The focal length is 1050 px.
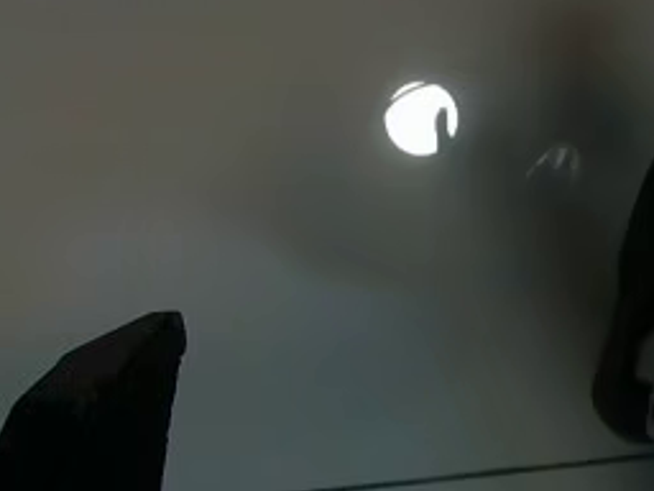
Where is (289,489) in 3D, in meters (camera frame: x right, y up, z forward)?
(-0.023, -0.160, 0.686)

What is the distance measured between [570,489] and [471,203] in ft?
0.650

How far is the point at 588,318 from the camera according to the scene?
637 millimetres

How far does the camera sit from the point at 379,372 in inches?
26.05

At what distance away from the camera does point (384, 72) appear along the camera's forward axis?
2.056 ft

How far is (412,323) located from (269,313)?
0.299 ft

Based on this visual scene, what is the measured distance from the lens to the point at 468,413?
2.160 ft

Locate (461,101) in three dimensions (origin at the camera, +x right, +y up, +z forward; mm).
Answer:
(81, 87, 623)

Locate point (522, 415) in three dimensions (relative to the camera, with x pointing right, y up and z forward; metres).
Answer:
(0.125, -0.108, 0.654)

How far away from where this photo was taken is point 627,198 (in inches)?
24.37

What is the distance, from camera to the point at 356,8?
62.2 cm

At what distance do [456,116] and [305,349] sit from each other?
6.91 inches

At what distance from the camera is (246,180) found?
2.140ft

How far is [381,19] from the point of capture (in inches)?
24.44

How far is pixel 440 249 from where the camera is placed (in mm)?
641
